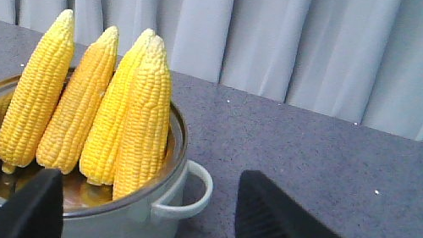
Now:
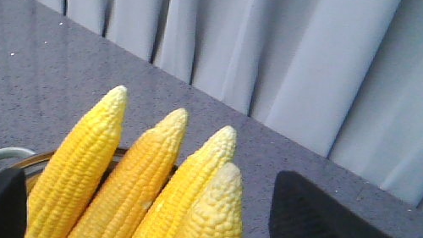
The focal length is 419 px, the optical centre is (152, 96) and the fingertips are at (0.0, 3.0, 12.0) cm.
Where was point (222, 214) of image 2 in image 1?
[157, 65]
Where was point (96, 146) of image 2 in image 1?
[58, 53]
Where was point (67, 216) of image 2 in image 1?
[44, 110]
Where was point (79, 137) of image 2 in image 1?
[44, 48]
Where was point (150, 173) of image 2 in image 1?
[100, 69]
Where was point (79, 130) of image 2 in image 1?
[44, 44]
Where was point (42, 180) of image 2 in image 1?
[21, 85]
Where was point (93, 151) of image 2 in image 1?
[57, 56]
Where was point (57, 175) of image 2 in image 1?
[32, 79]
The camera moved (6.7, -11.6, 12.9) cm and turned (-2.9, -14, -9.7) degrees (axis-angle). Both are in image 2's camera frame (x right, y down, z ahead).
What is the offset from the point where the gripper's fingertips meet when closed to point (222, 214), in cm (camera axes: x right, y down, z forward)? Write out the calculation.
Match in image 1: (157, 65)
Lens distortion: small
With the camera's turn undone = (157, 65) rotated by (2.9, 14, 9.7) degrees = (269, 52)
Shift in y = 52 - 214 = -162 px
Pixels from centre = 52 - 96 = -44 px
Depth = (focal length * move down - pixels from centre * move ahead) / shift = (419 * (-11.6) - (-44) * 12.9) / (-162) = (-4860.4 - (-567.6)) / (-162) = -4292.8 / (-162) = 26.5 cm
Right of the camera = (x - centre x) * depth / focal length = (222 - 152) * 26.5 / 419 = 4.4 cm
Down from the camera = (y - centre y) * depth / focal length = (214 - 96) * 26.5 / 419 = 7.5 cm
Offset = (right, down, depth) - fingertips = (4.4, 7.5, 26.5) - (0.0, 3.0, 12.0) = (4.4, 4.5, 14.5) cm
Would closing now pinch that exact spot? no
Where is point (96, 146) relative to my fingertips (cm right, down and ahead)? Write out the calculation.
Match in image 1: (58, 53)
Lens distortion: small
With the camera's turn undone = (58, 53) rotated by (2.9, 14, 9.7) degrees = (171, 26)
Shift in y = 26 - 146 = -120 px
Pixels from centre = 26 - 96 = -70 px
Depth = (focal length * move down - pixels from centre * move ahead) / shift = (419 * (-11.6) - (-70) * 12.9) / (-120) = (-4860.4 - (-903)) / (-120) = -3957.4 / (-120) = 33.0 cm
Right of the camera = (x - centre x) * depth / focal length = (96 - 152) * 33.0 / 419 = -4.4 cm
Down from the camera = (y - centre y) * depth / focal length = (146 - 96) * 33.0 / 419 = 3.9 cm
Offset = (right, down, depth) - fingertips = (-4.4, 3.9, 33.0) - (0.0, 3.0, 12.0) = (-4.4, 0.9, 21.0) cm
Would closing now pinch that exact spot? no
